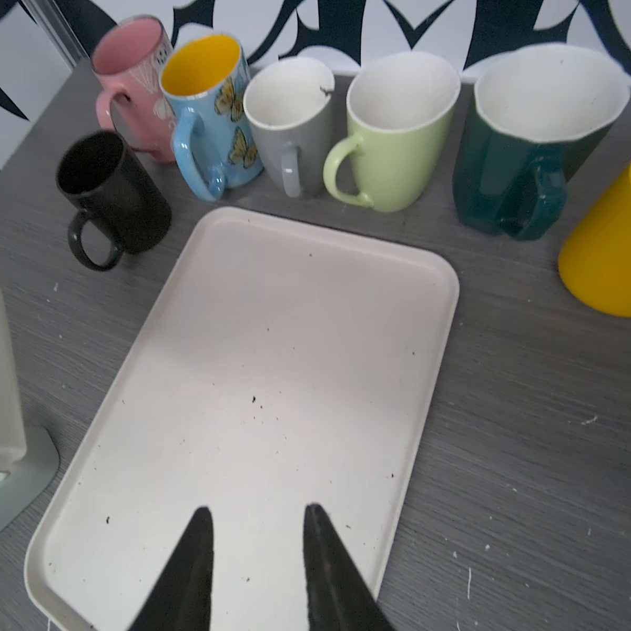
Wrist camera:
If the hand sits mid-frame, which side of it, left or right, has more room to spare because of the black mug near column 119, row 174? Answer in JSON. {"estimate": "right"}
If a depth image from this camera shows near things brighter, would the yellow mug near column 630, row 274 appear brighter than the black mug near column 119, row 174? Answer in JSON. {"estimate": "yes"}
Sliding the black mug near column 119, row 174 straight sideways in the image until it meets the yellow mug near column 630, row 274, which direction would it travel: left or right? Answer in JSON. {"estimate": "right"}
If this scene were split into depth-ordered layers for compositing, would the layer for the black mug near column 119, row 174 sit below the layer for the yellow mug near column 630, row 274? Answer in JSON. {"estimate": "yes"}
After a quarter turn clockwise of the image, which of the yellow mug near column 630, row 274 or the black mug near column 119, row 174 lies closer to the right edge? Answer in JSON. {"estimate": "the black mug"}
From the camera's perspective, if the gripper moves sideways to knock the yellow mug near column 630, row 274 aside, is the gripper side closest to the yellow mug near column 630, row 274 its left or right? Answer in JSON. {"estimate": "right"}
